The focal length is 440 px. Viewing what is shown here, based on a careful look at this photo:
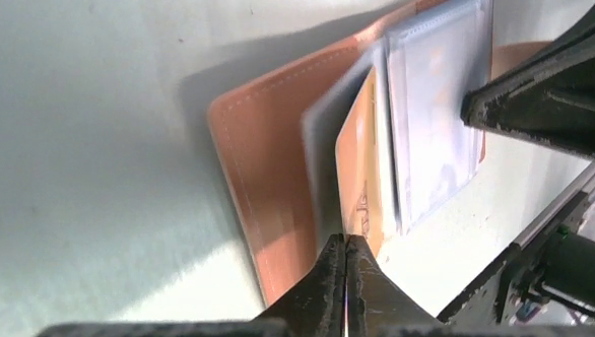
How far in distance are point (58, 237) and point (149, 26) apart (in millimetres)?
55

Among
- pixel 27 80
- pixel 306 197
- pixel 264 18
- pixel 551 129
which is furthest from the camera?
pixel 551 129

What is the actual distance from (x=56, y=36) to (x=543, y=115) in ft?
0.597

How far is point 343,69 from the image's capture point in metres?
0.152

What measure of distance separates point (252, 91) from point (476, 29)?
11.7cm

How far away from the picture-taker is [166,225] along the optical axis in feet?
0.430

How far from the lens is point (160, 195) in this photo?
0.417 ft

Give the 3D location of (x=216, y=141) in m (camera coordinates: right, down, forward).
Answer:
(-0.023, -0.008, 0.131)

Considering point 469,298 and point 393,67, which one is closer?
point 393,67

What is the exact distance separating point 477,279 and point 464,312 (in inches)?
1.20

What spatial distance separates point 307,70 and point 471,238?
0.683 feet

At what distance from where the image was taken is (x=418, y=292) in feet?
0.859

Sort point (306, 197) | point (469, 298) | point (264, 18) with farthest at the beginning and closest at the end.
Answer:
1. point (469, 298)
2. point (306, 197)
3. point (264, 18)

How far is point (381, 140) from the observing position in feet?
0.558

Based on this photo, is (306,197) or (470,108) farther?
(470,108)

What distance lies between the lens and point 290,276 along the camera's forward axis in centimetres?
16.6

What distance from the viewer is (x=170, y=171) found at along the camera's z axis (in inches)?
4.99

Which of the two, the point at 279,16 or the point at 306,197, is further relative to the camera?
the point at 306,197

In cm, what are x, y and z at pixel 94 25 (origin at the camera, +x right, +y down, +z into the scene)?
(-4.4, -3.1, 10.4)

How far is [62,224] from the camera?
112 millimetres

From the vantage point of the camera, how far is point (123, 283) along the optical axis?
0.128m

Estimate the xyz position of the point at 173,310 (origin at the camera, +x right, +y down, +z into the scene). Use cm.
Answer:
(-3.9, 4.5, 14.2)

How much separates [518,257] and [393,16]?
0.980ft
